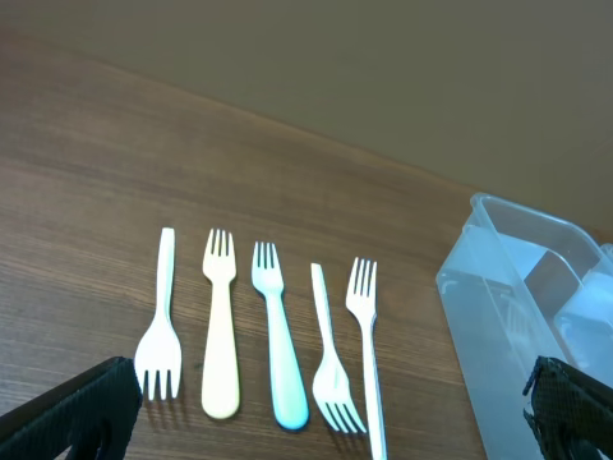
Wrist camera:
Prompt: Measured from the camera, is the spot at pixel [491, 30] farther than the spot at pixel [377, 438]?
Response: Yes

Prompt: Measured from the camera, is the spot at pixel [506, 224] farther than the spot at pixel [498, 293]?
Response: Yes

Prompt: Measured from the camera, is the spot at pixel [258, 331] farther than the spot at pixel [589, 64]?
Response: No

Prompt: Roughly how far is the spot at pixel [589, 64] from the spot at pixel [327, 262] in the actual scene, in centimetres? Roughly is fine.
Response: 45

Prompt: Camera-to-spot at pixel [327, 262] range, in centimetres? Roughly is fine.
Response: 39

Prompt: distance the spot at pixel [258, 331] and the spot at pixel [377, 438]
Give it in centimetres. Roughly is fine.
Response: 11

